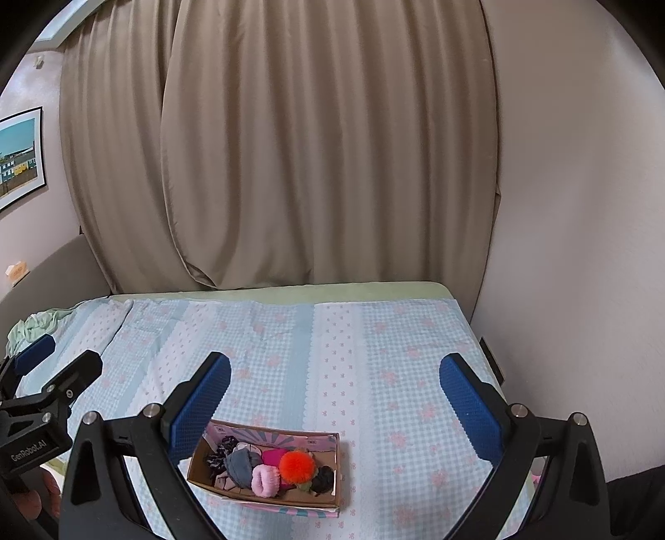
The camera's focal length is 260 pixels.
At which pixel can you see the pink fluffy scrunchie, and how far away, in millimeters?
(266, 480), 369mm

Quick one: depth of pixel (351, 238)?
approx. 1018mm

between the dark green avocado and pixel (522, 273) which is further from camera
not in view

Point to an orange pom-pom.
(296, 465)

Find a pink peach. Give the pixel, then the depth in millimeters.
not in view

